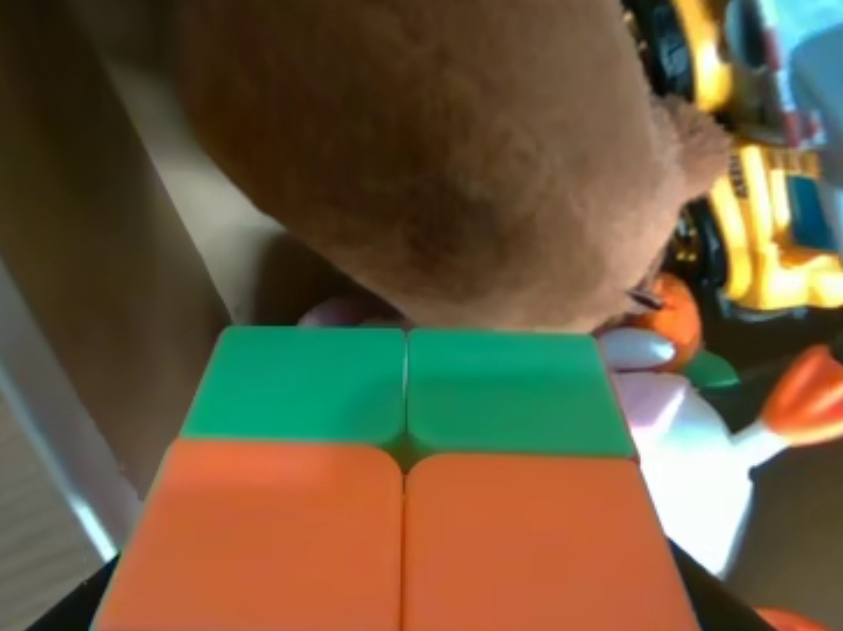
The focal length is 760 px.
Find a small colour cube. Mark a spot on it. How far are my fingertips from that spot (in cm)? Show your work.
Where the fingertips would meet: at (381, 561), depth ≈ 9.5 cm
Small colour cube: at (508, 390), depth ≈ 8.9 cm
Forward = object depth − fingertip depth = 8.9 − 9.5 = -0.6 cm
Right of the fingertips ≈ 1.5 cm
Down from the fingertips ≈ -2.2 cm
Total distance = √(forward² + right² + down²) = √((-0.6)² + 1.5² + (-2.2)²) = 2.7 cm
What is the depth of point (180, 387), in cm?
15.2
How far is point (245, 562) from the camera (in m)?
0.07
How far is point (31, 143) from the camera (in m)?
0.13
